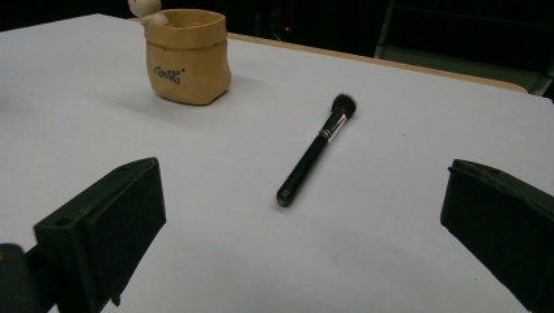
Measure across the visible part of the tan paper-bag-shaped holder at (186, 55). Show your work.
Real span ≈ 7.9 cm
Opposite edges: (146, 60), (227, 54)
Apparent span = √((227 - 146)² + (60 - 54)²) = 81 px
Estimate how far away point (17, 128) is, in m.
0.251
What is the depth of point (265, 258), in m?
0.152
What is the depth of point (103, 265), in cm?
6.1
